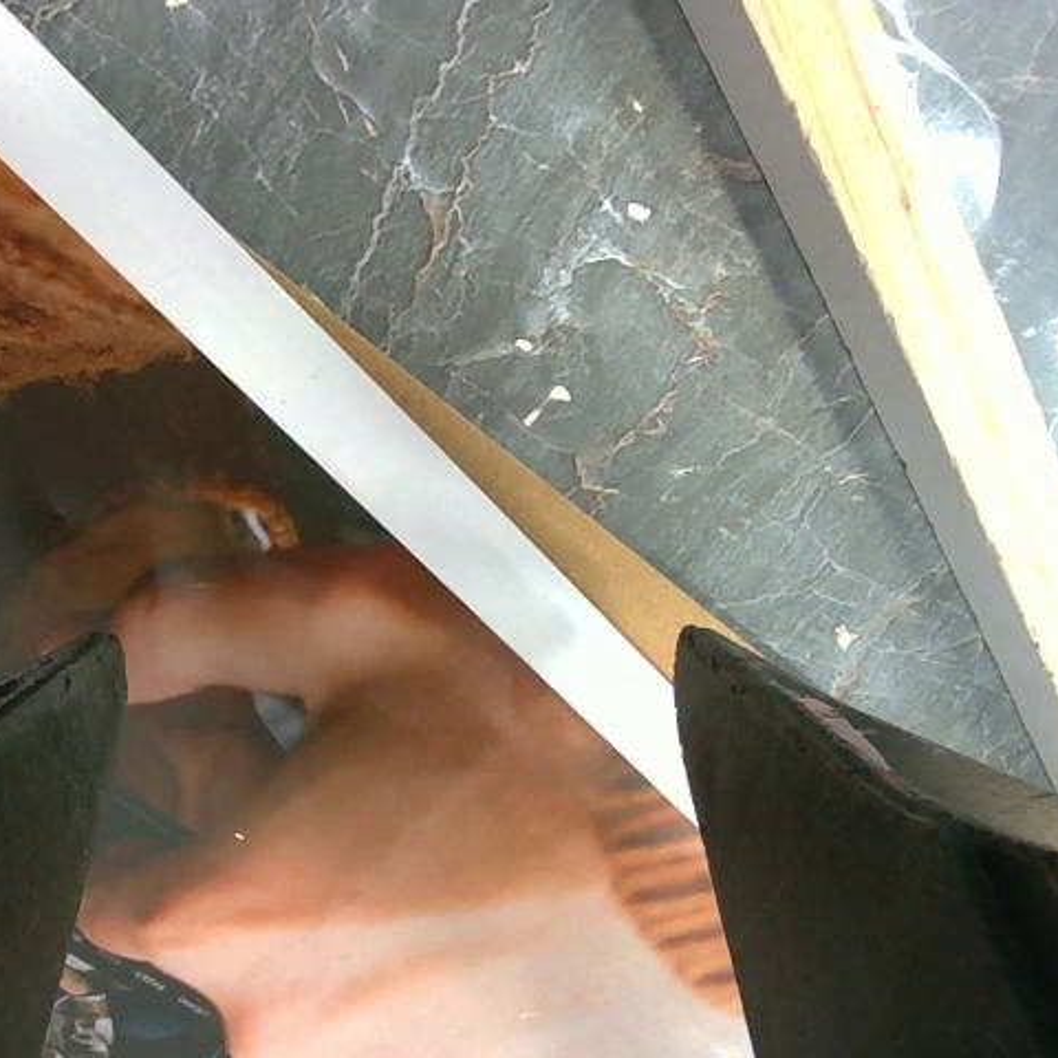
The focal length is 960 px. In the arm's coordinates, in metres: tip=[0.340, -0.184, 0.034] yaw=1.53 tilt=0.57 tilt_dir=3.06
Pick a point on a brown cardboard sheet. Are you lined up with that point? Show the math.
Brown cardboard sheet: at (516, 494)
Where the gripper would land: (391, 602)
Gap right in the image: about 0.022 m
Gap up in the image: about 0.019 m
Image right, in the arm's axes = (cos(yaw), sin(yaw)) = (cos(1.53), sin(1.53)) = (0.041, 0.999)
Image up, in the arm's axes = (-sin(yaw), cos(yaw)) = (-0.999, 0.041)
Move = gap right * image right + gap up * image up = 0.022 * (0.041, 0.999) + 0.019 * (-0.999, 0.041) = (-0.018, 0.023) m
New position = tip + move = (0.340, -0.184) + (-0.018, 0.023) = (0.322, -0.161) m
Distance to move = sqrt((-0.018)^2 + 0.023^2) = 0.029 m
Lined up (within 0.02 m)? 0.029 >= 0.02, so no
